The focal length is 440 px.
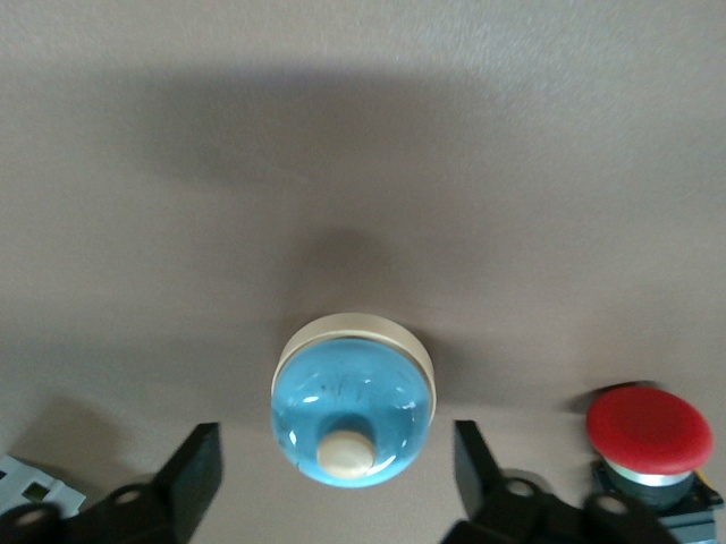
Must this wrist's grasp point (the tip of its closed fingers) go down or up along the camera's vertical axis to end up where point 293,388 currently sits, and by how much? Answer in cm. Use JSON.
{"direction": "up", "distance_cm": 2.0}

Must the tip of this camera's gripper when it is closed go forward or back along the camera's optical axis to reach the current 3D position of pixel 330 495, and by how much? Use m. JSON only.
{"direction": "forward", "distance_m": 0.041}

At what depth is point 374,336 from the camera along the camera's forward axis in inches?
6.24

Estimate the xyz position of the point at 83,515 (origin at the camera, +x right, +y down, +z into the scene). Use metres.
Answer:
(-0.070, 0.060, 0.107)

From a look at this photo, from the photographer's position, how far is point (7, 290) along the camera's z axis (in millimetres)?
170

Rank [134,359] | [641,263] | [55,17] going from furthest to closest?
[134,359], [641,263], [55,17]

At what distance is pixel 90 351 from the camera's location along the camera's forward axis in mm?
180

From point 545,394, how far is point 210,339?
13.6cm

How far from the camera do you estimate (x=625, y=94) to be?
132 millimetres

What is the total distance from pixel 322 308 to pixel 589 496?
4.02 inches

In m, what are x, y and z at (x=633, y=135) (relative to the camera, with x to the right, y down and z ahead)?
(0.084, -0.043, 0.136)

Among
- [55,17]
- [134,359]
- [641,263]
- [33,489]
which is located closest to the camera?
[55,17]

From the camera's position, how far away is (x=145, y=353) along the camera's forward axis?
17.9 cm

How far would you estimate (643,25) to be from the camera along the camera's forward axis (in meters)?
0.125

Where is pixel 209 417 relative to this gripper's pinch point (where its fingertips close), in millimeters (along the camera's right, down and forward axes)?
(-57, 3, 26)

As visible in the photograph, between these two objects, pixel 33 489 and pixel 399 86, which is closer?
pixel 399 86

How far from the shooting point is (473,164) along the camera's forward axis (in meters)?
0.143

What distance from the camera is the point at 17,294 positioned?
0.171 meters

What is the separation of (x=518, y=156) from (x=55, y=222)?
0.539ft

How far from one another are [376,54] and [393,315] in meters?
0.089

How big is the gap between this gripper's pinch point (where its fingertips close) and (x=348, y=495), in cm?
6.0

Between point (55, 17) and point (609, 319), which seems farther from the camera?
point (609, 319)

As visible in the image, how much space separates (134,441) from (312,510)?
89mm

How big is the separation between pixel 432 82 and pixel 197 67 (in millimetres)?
73

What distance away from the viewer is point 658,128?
0.135m

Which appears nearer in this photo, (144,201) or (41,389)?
(144,201)

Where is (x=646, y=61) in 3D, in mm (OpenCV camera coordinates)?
(83, -63, 128)
